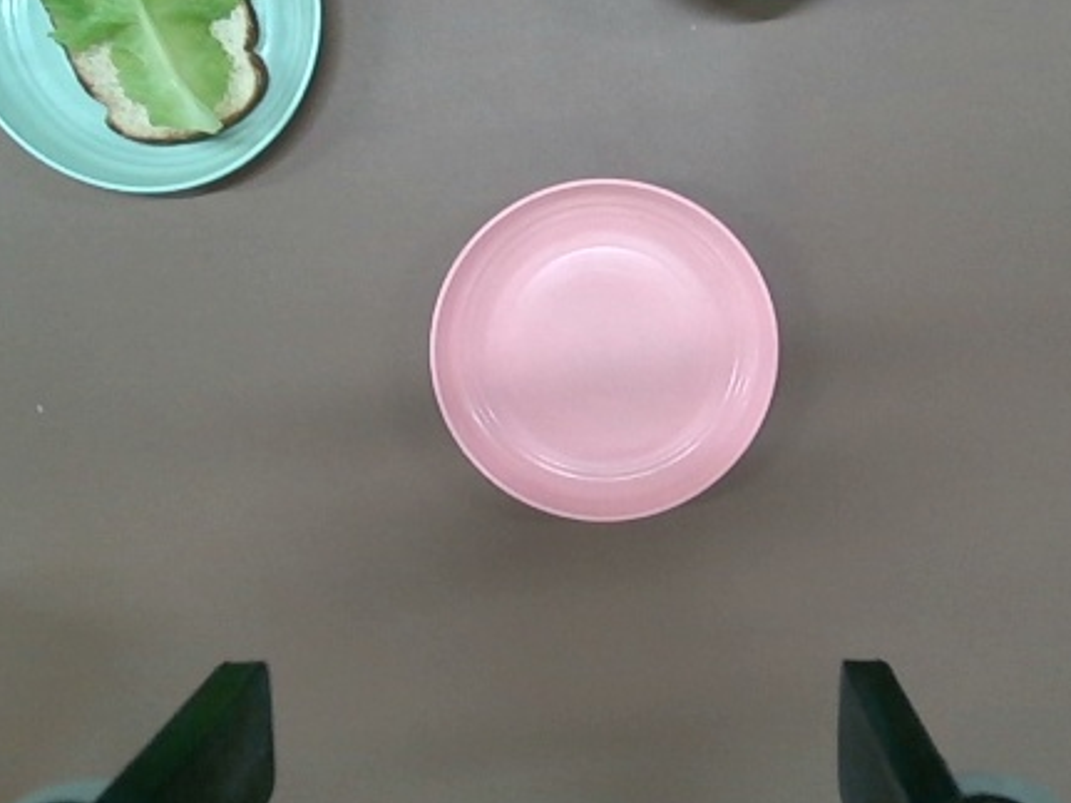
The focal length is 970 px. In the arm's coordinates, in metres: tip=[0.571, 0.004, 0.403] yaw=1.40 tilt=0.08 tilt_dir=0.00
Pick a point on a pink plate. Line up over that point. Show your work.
Pink plate: pixel (605, 349)
Going straight down, the gripper lands at: (591, 309)
Gap right in the image ≈ 0.007 m
Gap up in the image ≈ -0.024 m
Image right, in the arm's axes = (cos(yaw), sin(yaw)) = (cos(1.40), sin(1.40)) = (0.170, 0.985)
Image up, in the arm's axes = (-sin(yaw), cos(yaw)) = (-0.985, 0.170)
Move = gap right · image right + gap up · image up = 0.007 · (0.170, 0.985) + (-0.024) · (-0.985, 0.170) = (0.025, 0.003) m
New position = tip + move = (0.571, 0.004) + (0.025, 0.003) = (0.596, 0.007) m
Length of the move = √(0.025² + 0.003²) = 0.025 m
Lined up to begin with (within 0.02 m)? 0.025 ≥ 0.02, so no
